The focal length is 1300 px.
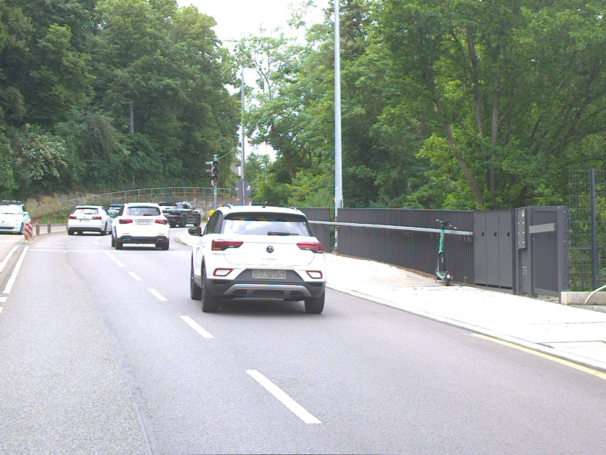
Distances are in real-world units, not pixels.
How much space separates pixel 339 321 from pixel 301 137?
4717 cm

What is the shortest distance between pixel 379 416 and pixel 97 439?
2.29 m

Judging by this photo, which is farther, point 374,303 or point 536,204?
point 536,204

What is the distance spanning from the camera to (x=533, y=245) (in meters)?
22.2

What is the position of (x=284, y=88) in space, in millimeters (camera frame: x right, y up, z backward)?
(-901, 6739, -63333)

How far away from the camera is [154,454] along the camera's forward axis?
26.4ft

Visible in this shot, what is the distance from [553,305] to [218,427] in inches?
482

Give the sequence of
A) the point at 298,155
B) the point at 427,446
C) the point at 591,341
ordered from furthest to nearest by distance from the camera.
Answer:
the point at 298,155
the point at 591,341
the point at 427,446

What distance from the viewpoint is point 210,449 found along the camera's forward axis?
8.27m

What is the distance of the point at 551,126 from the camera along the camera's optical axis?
25825 mm

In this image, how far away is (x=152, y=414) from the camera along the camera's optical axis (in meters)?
9.47

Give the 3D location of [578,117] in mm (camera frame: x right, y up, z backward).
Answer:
(5444, 2155, -25684)

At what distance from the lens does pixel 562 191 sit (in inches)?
1088

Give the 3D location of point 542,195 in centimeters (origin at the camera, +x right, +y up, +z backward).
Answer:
(492, 66, -2670)

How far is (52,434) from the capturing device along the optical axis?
8.77 m

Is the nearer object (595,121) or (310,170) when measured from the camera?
(595,121)

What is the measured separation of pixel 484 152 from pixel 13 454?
2053 cm

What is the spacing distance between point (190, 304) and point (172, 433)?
37.3ft

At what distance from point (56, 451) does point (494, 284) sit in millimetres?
17461

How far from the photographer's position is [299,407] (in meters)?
10.0

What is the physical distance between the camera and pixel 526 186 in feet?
87.3

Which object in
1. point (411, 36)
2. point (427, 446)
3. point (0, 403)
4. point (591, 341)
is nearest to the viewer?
point (427, 446)

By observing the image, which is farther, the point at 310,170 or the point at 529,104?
the point at 310,170
